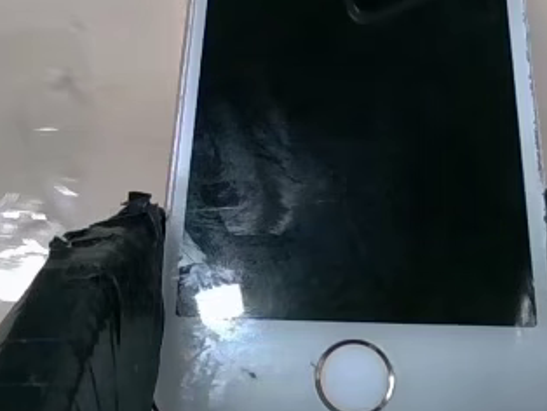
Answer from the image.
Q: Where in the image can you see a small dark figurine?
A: Not in frame
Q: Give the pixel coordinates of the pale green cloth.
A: Pale green cloth not found
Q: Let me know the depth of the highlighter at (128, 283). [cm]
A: Not in the image
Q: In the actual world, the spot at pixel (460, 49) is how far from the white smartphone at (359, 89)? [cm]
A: 1.8 cm
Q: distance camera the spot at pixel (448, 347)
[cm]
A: 9.2 cm
